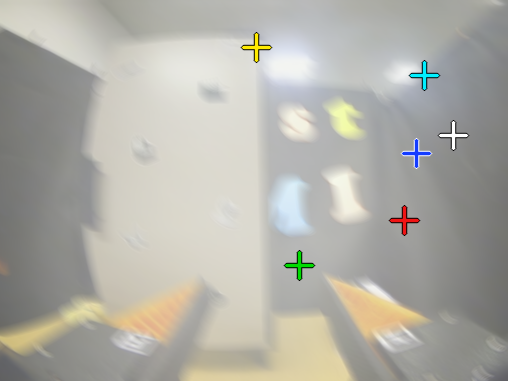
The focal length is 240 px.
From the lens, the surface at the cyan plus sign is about 71.2cm away.
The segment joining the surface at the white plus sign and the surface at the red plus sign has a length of 44.8cm.
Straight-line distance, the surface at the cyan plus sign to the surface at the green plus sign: 111.8cm.
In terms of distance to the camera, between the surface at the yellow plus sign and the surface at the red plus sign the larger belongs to the surface at the red plus sign.
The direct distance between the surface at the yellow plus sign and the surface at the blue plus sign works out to 83.2cm.
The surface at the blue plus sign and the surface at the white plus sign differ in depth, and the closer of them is the surface at the white plus sign.
